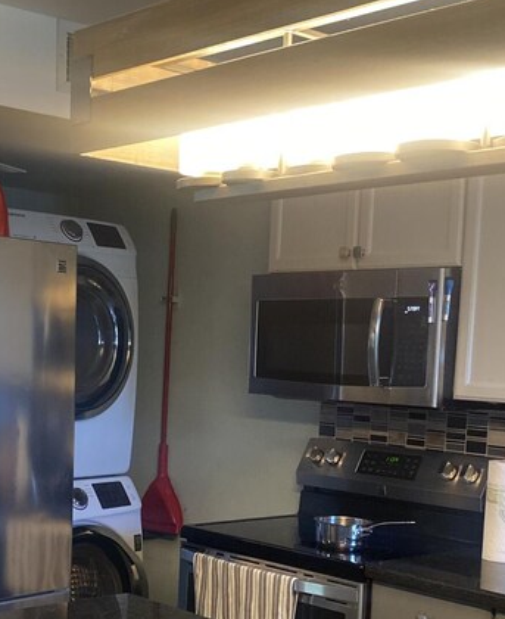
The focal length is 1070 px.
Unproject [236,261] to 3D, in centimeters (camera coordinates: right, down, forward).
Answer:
(-6, -19, 419)

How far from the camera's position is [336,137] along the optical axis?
56.5 inches

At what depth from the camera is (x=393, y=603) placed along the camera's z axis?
9.33 ft

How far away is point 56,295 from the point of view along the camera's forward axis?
3437 mm

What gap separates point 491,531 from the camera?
3054 millimetres

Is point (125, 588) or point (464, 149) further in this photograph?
point (125, 588)

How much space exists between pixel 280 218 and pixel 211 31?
238 centimetres

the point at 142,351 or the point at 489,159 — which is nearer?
the point at 489,159

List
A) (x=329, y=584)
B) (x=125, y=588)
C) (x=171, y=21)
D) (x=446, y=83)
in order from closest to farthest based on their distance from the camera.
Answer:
1. (x=446, y=83)
2. (x=171, y=21)
3. (x=329, y=584)
4. (x=125, y=588)

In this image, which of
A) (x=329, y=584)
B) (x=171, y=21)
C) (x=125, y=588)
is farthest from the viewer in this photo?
(x=125, y=588)

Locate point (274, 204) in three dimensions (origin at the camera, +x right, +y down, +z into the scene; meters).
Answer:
(0.08, -0.36, 3.71)

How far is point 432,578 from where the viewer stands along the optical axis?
108 inches

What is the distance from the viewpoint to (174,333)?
447 centimetres

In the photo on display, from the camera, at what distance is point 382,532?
3.46 meters

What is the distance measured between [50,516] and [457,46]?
2.65 metres

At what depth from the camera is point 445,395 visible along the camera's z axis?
318cm

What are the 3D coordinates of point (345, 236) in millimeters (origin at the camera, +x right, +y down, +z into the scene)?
(298, -235, 3471)

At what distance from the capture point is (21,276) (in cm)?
331

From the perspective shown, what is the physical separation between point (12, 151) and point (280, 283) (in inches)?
45.3

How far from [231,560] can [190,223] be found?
1.61m

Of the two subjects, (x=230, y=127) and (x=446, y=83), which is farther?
(x=230, y=127)

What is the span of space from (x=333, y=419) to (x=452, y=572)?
3.49 feet

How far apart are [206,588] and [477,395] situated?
998 mm
